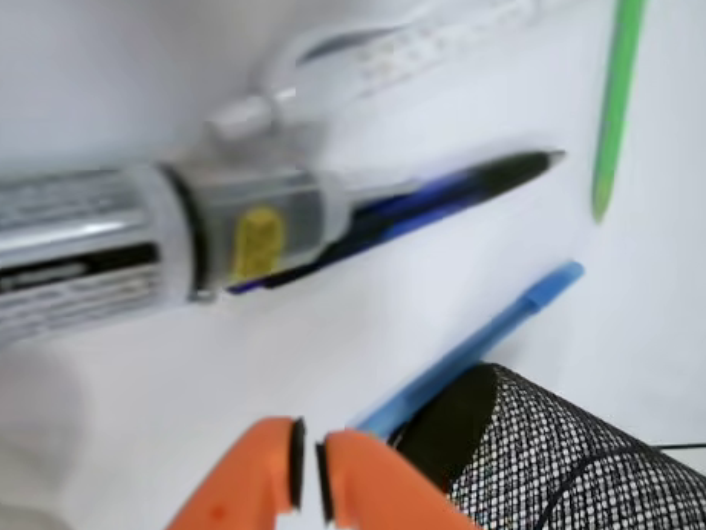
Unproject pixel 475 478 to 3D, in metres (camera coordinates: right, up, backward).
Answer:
(0.044, -0.076, -0.181)

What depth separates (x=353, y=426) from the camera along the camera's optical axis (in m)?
0.17

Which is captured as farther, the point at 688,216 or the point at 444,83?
the point at 688,216

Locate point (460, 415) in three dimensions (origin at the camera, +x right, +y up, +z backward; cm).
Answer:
(4.0, -5.7, -19.2)

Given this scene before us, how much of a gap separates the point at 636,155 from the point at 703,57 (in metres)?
0.06

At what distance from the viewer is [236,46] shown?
0.09m

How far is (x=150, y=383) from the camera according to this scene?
0.347 ft

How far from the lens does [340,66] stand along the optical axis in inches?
3.83

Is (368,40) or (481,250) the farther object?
(481,250)

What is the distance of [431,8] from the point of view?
11.5cm

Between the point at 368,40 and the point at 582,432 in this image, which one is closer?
the point at 368,40

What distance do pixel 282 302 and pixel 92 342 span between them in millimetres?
42

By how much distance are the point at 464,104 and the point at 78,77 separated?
9.6 cm

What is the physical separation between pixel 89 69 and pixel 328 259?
5.6cm

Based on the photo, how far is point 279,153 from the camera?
105 millimetres

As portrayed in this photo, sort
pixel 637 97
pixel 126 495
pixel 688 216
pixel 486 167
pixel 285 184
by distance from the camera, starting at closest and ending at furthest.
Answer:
pixel 285 184
pixel 126 495
pixel 486 167
pixel 637 97
pixel 688 216

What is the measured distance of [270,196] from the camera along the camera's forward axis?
0.276 feet

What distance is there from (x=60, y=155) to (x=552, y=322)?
0.24m

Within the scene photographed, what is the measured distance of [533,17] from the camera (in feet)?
0.43

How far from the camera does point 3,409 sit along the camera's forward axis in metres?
0.09

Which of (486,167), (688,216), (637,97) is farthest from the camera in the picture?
(688,216)

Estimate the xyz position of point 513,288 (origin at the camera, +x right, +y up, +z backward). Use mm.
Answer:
(66, -10, -212)
